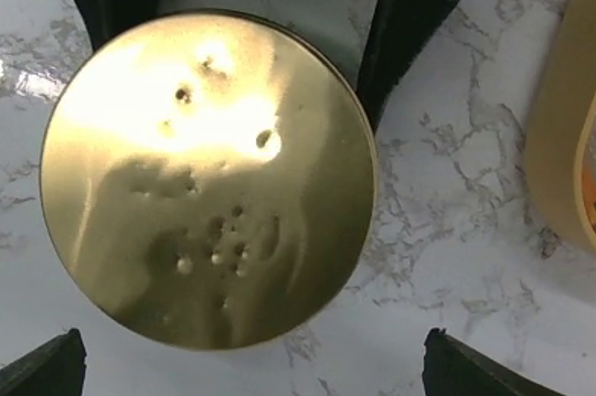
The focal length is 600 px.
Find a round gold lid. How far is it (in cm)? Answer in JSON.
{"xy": [209, 159], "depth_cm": 13.8}
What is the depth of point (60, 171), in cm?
14.1
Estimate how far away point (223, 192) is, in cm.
14.0
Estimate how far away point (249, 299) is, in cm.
14.7
